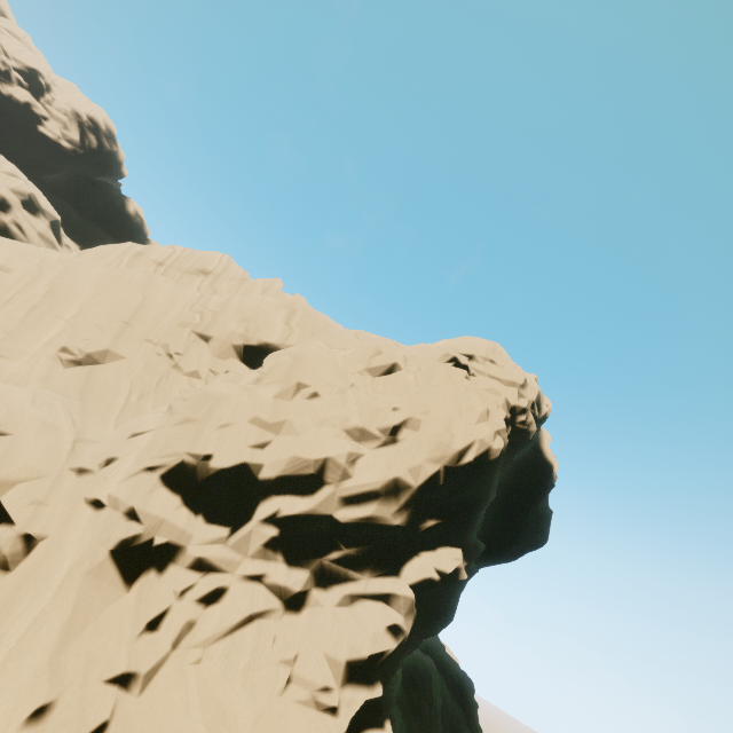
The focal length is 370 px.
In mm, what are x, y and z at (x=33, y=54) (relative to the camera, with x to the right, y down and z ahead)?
(-61561, -57747, 67812)

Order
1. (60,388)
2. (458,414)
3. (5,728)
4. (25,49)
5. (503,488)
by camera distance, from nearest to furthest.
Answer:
(5,728)
(458,414)
(60,388)
(503,488)
(25,49)

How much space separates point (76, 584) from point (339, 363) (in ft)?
33.9

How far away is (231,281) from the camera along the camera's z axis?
97.6 feet

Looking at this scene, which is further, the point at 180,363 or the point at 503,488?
the point at 503,488

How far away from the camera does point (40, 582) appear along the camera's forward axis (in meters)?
8.73

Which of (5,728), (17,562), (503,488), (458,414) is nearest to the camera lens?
(5,728)

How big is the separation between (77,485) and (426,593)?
11308mm

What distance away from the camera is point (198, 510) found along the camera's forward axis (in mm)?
11367

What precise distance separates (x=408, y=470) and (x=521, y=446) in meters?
8.03

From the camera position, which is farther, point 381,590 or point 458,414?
point 458,414

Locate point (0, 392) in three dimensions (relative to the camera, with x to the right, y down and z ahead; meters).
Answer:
(-12.00, 0.84, 12.02)

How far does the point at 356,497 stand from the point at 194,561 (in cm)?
506

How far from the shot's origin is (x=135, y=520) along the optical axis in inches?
411

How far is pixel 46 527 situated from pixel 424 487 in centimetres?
1066

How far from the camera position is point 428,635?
12.8m

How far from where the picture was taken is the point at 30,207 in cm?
5462

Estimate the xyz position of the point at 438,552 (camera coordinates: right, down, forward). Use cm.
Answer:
(236, 615, 1210)

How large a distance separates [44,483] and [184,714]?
704 centimetres

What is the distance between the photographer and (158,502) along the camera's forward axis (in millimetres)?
10820

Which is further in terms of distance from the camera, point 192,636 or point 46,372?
point 46,372

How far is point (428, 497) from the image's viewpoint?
12492mm

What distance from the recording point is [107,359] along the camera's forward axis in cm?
1752
